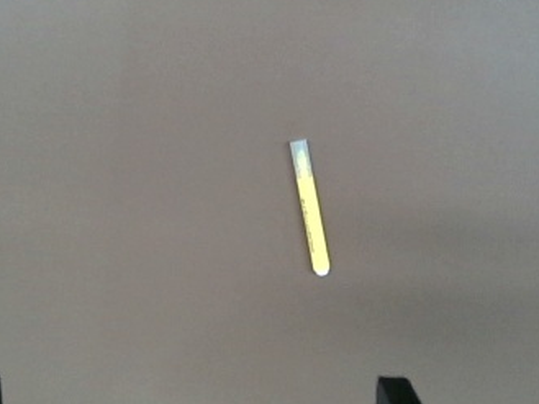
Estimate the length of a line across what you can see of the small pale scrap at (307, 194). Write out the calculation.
Real size ≈ 13.4 cm
Edge pixels: (298, 139), (322, 275)
Apparent size = √((322 - 298)² + (275 - 139)²) = 138 px
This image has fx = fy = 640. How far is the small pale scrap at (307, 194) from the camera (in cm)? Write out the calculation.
Distance from the camera = focal length × real size / apparent size = 640 × 13.4 / 138 = 62.1 cm
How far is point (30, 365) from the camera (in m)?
0.616
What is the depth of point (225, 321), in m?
0.618
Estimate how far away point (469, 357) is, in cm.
63.5
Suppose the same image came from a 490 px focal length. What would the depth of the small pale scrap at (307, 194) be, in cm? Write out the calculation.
Distance from the camera = focal length × real size / apparent size = 490 × 13.4 / 138 = 47.6 cm
